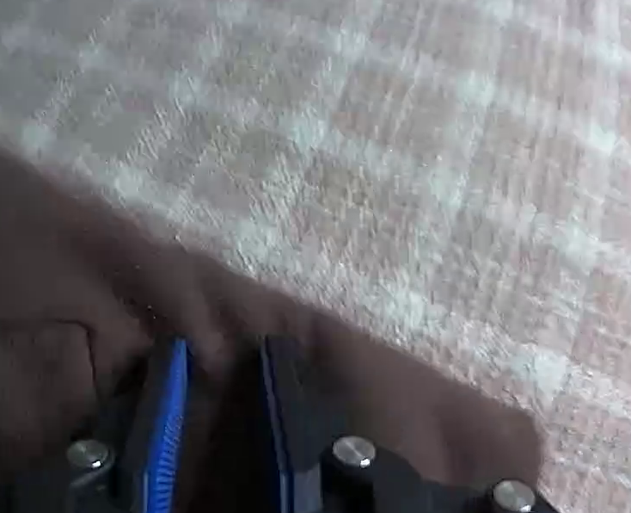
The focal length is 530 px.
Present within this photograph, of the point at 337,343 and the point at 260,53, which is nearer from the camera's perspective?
the point at 337,343

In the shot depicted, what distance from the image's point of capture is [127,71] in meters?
0.171

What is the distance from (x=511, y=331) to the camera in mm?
134

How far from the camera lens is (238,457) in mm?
117

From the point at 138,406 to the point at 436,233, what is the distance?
90 mm

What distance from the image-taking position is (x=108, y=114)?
0.166 metres

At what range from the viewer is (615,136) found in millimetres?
149

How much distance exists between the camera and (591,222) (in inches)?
5.55

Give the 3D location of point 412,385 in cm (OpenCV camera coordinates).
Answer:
(2.4, 3.0, 12.2)

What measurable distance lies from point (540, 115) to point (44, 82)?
17.8 cm

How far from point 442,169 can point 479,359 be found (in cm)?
5.5

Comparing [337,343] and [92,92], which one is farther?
[92,92]

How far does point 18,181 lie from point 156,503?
11.6cm

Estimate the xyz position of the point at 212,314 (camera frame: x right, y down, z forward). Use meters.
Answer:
(-0.025, 0.014, 0.126)

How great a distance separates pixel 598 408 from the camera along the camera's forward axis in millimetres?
125

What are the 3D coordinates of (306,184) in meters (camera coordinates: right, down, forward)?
(-0.002, -0.021, 0.152)

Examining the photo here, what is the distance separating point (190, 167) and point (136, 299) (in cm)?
4.9

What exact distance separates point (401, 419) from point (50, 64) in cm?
17.6

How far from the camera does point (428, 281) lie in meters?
0.141

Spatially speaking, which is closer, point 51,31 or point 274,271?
point 274,271

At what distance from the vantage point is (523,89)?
0.156 metres
